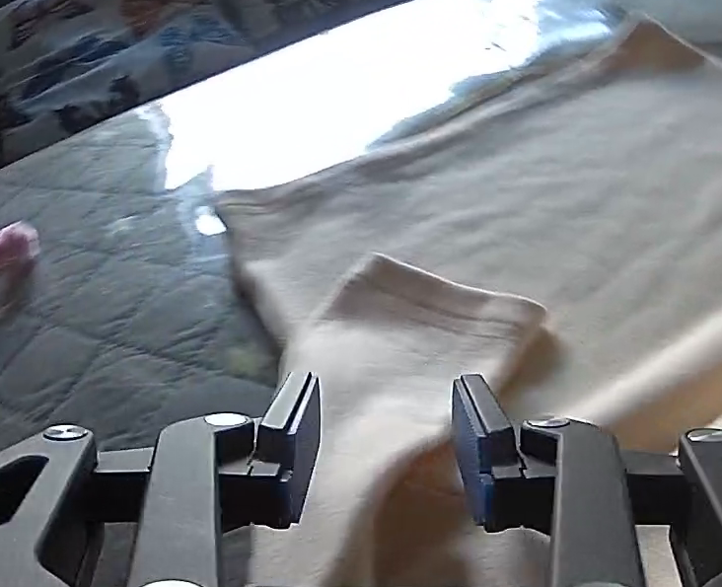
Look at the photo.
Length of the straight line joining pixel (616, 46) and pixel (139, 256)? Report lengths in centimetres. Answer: Somewhere around 29.9 cm.
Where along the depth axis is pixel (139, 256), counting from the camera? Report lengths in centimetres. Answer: I'd estimate 38.2 cm.
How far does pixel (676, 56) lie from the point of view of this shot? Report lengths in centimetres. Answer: Close to 37.6 cm.
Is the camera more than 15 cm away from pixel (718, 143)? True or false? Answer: True.
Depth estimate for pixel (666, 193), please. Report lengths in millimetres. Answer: About 301 mm.
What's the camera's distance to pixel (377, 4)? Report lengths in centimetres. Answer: Pixel (377, 4) sits about 161.4 cm away.
